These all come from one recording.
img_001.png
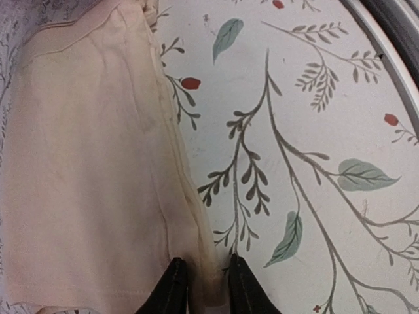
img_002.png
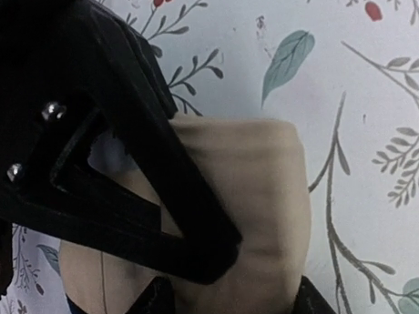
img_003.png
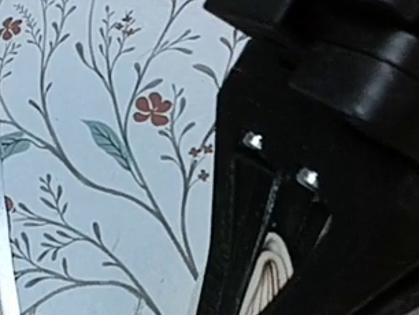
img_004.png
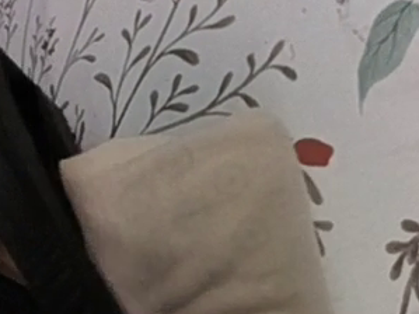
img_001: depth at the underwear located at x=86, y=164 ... 12 centimeters
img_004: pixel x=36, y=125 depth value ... 13 centimeters
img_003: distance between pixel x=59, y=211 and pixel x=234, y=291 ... 8 centimeters
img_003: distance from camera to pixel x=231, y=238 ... 11 centimeters
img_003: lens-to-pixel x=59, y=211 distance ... 17 centimeters
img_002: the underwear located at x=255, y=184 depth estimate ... 9 centimeters
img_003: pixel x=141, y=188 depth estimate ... 17 centimeters
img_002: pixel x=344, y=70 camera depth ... 10 centimeters
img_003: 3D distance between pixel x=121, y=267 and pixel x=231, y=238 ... 6 centimeters
